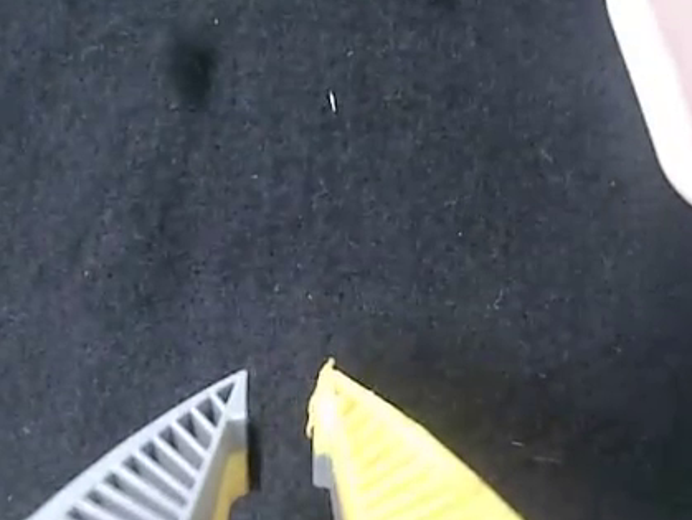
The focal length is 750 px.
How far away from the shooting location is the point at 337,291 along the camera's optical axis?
16.0 centimetres

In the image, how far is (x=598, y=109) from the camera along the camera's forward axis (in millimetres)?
166

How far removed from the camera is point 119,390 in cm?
15.8

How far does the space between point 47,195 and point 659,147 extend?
135mm

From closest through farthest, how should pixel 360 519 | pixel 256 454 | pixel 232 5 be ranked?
pixel 360 519 < pixel 256 454 < pixel 232 5

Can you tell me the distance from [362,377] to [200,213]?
0.052 meters

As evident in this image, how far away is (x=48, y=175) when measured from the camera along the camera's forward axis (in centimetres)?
17.6

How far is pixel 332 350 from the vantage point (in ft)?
0.512

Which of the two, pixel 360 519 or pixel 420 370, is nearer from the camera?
pixel 360 519

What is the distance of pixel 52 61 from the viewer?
7.29 inches

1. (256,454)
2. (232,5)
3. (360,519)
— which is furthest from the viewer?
(232,5)

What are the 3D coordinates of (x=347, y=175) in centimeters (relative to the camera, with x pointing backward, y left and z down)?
(-16.7, 0.0, -1.9)

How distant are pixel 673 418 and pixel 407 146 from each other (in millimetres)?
76

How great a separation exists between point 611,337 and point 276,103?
89 mm

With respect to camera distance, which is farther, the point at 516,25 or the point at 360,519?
the point at 516,25

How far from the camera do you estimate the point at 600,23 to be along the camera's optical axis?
172mm

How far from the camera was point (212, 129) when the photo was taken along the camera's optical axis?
17.5 cm

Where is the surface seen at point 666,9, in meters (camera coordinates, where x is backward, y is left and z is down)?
(-0.150, -0.061, -0.048)

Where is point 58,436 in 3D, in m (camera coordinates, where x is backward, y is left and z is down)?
(-0.156, 0.061, 0.038)

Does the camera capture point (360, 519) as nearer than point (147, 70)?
Yes

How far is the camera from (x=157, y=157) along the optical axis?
17.4cm

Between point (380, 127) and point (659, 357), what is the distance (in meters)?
0.074

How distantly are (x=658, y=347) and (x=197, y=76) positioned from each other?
11.7cm
